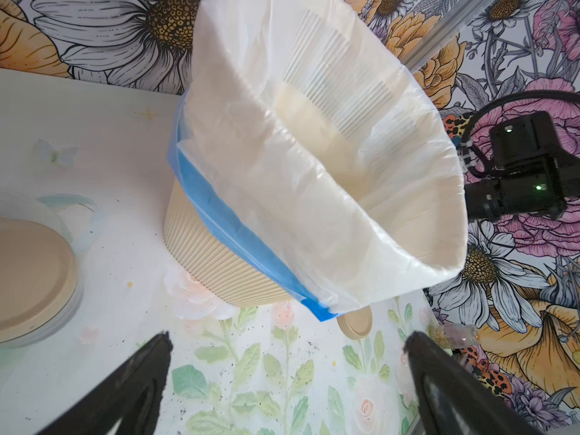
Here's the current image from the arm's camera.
the tan disc lid at (13, 260) sideways correction (cm; count right as positive):
-20.8
the tan disc lid at (13, 260) along-axis offset from the fingertips (cm):
8.4
